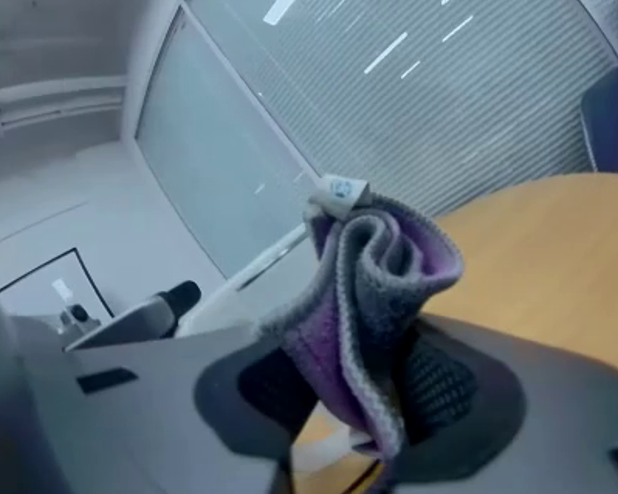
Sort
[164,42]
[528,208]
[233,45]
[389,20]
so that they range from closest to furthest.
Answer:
[528,208]
[389,20]
[233,45]
[164,42]

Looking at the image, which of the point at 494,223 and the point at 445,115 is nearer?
the point at 494,223

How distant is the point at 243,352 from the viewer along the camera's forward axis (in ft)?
0.26

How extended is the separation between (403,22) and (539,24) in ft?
1.39

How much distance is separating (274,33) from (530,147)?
1.02 meters

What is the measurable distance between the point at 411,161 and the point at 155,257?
67.36 inches

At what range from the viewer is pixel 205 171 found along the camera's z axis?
4.201ft

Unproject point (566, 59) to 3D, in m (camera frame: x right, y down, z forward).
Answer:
(0.698, -0.489, 0.258)

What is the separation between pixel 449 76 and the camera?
0.48 m

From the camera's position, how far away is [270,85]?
0.81 meters

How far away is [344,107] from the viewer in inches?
27.80

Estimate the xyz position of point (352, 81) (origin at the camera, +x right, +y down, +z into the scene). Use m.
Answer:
(0.125, -0.549, 0.644)

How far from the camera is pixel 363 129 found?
713 millimetres

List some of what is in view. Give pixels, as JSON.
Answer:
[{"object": "cloth", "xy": [374, 277]}]

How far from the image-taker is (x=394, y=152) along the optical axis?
0.70 meters

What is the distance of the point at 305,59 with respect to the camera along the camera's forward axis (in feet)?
2.25

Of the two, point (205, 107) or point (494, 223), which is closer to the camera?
point (494, 223)

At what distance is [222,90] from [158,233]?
112.2 centimetres
